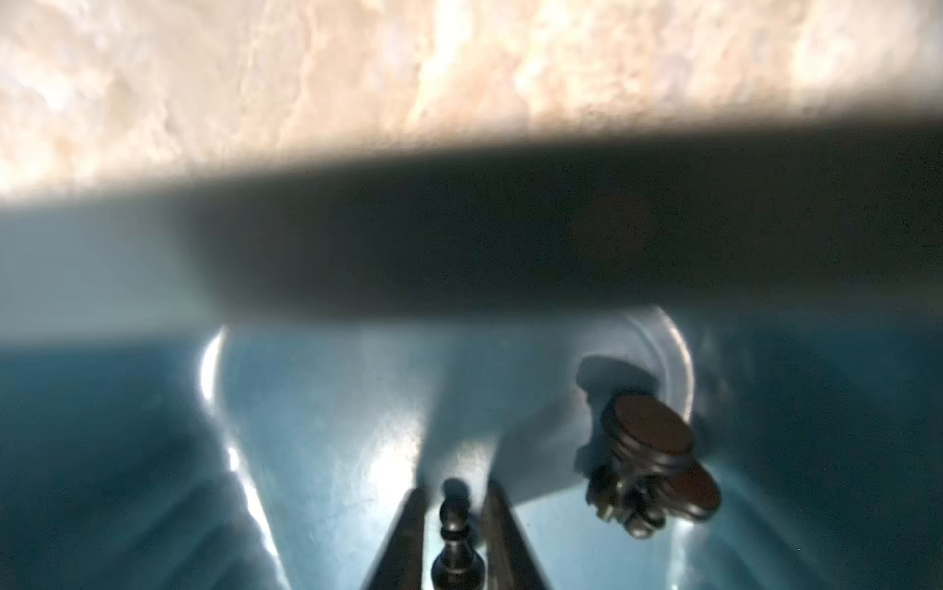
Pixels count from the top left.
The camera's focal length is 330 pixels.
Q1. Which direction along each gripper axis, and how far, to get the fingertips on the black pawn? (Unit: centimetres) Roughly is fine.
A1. 0 centimeters to the right; 1 centimeter down; 1 centimeter back.

